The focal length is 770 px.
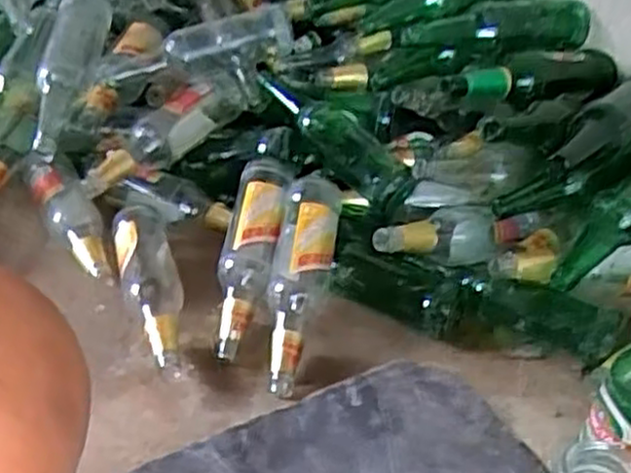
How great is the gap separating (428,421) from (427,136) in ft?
2.02

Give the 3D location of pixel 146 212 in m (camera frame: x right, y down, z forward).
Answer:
(-0.225, -0.031, 1.016)

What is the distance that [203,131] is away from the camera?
109.6 centimetres

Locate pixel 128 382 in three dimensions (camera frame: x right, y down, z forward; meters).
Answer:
(-0.212, 0.165, 0.852)

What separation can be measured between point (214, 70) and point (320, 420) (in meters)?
0.67

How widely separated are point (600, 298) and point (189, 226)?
1.747ft

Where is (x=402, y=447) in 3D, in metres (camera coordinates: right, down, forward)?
(0.062, 0.150, 0.537)

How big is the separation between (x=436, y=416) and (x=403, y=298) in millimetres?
349

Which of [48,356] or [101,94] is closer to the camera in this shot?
[48,356]

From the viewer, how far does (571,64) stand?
99.1cm

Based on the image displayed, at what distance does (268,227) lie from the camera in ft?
3.02

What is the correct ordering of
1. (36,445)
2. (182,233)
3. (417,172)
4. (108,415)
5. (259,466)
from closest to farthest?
(36,445)
(259,466)
(108,415)
(417,172)
(182,233)

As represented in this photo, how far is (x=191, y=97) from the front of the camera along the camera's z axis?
1056 millimetres

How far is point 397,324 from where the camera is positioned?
0.92 metres

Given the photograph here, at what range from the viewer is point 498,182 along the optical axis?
95.2cm

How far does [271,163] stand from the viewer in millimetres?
990

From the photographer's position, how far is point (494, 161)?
91.7cm

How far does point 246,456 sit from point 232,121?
25.65 inches

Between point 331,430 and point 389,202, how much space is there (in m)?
0.46

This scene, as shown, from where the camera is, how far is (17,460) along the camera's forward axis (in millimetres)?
234

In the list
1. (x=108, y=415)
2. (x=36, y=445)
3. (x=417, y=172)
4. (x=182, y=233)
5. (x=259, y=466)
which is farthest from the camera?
(x=182, y=233)

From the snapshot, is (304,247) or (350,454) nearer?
(350,454)

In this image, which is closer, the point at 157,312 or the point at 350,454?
the point at 350,454
